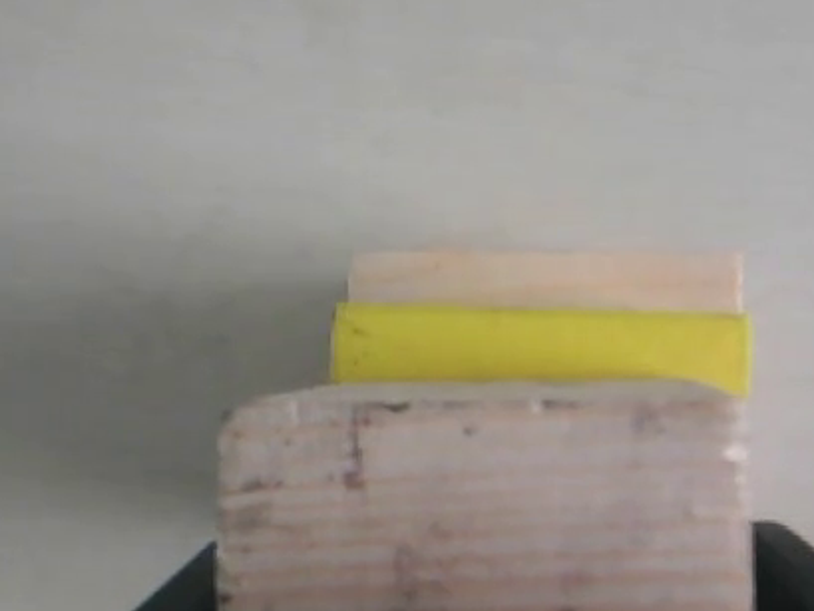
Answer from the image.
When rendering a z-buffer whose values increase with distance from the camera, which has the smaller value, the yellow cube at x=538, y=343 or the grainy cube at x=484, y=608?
The grainy cube.

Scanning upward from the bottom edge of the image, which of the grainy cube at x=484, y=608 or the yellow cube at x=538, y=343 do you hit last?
The yellow cube.

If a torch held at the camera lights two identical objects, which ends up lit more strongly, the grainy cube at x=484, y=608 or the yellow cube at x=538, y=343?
The grainy cube.

